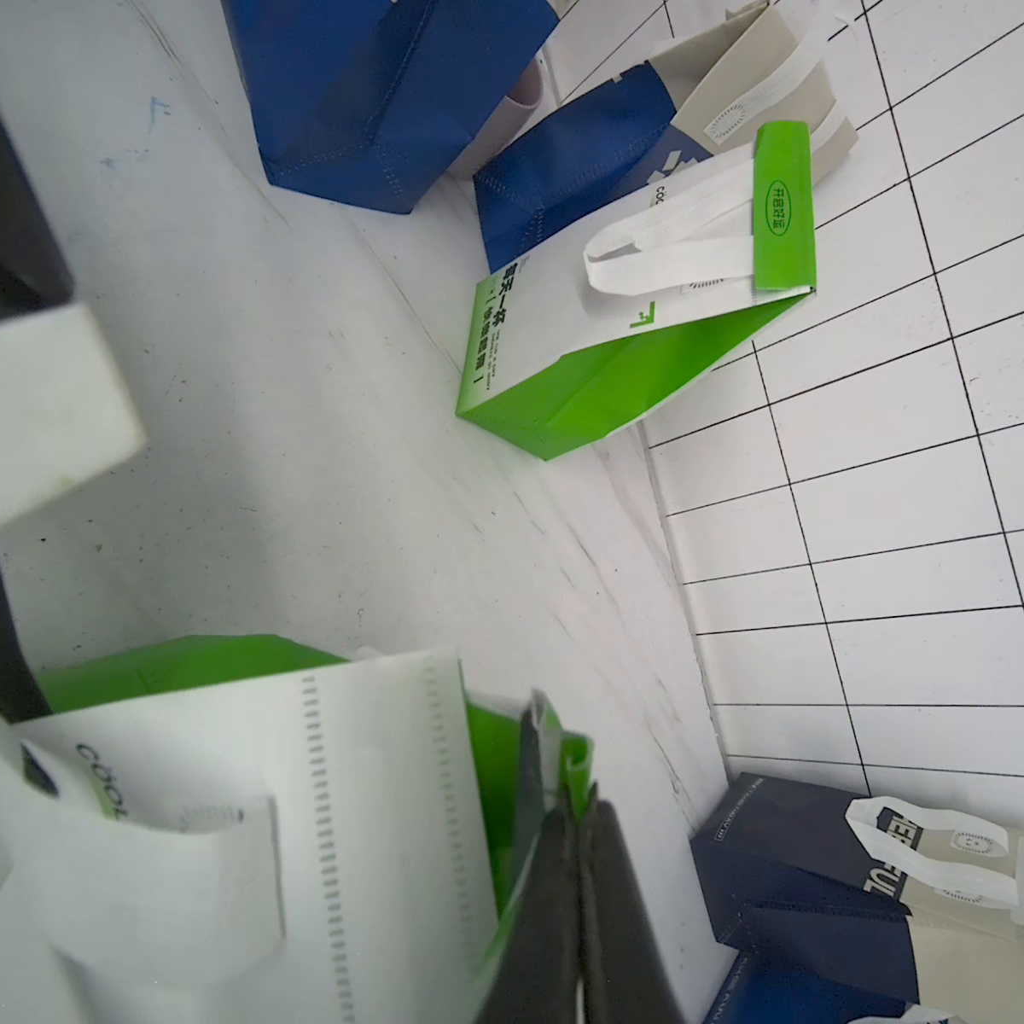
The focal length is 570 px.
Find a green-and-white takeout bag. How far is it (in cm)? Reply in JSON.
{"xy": [603, 322], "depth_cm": 36.4}
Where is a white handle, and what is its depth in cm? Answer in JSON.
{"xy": [968, 883], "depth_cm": 42.4}
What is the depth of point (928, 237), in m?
0.480
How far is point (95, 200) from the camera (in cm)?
30.8
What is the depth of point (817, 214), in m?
0.532
